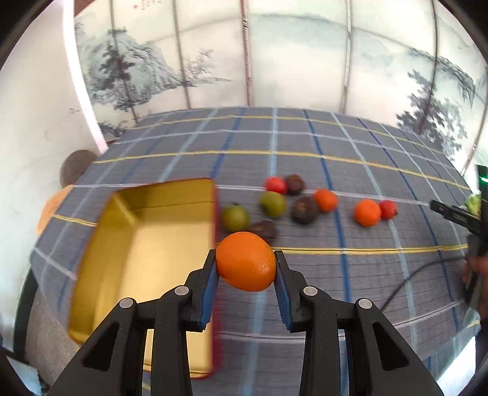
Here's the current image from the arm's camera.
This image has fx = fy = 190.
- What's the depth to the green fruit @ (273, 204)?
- 238 millimetres
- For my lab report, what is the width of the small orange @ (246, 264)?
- 34 millimetres
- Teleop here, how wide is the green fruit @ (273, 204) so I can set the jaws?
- 35 millimetres
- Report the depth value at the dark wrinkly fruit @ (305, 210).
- 235 millimetres
